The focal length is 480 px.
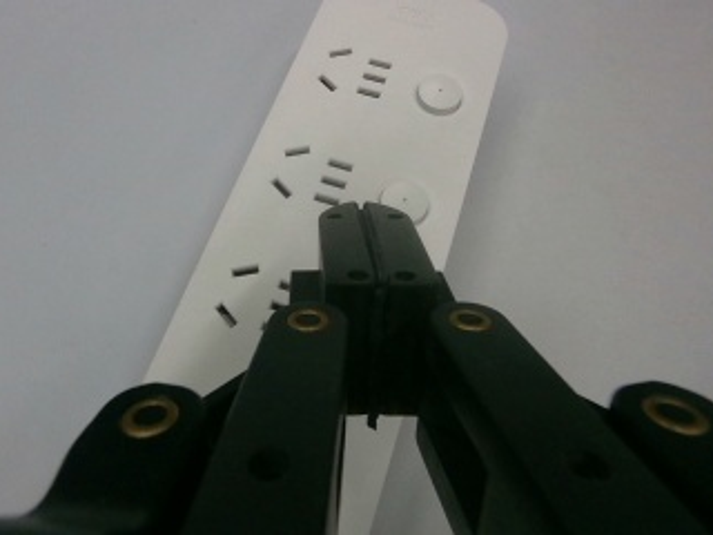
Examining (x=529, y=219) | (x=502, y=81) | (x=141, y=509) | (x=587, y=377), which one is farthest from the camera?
(x=502, y=81)

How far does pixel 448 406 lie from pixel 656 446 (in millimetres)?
26

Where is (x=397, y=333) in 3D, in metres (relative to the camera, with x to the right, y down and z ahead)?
(0.007, 0.011, 0.085)

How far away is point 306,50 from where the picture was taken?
0.546 ft

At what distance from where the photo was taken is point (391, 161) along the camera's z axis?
0.15 meters

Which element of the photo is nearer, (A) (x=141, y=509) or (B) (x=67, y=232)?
(A) (x=141, y=509)

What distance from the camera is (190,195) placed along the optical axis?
17.9 centimetres

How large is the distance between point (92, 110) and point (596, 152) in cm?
20.3

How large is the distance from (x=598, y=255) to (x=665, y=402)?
0.12 m

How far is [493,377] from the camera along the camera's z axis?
2.59 inches

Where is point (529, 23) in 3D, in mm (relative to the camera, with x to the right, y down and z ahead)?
(76, -108, 217)

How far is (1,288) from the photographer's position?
163 mm

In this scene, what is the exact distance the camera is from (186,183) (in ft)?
0.59

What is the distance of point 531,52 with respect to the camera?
21.0 cm

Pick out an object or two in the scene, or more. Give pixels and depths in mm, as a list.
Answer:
- white plastic power strip (346, 190): 147 mm

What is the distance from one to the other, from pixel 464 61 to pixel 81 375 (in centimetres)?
16.7

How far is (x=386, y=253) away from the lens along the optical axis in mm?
93

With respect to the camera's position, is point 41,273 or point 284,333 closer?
point 284,333
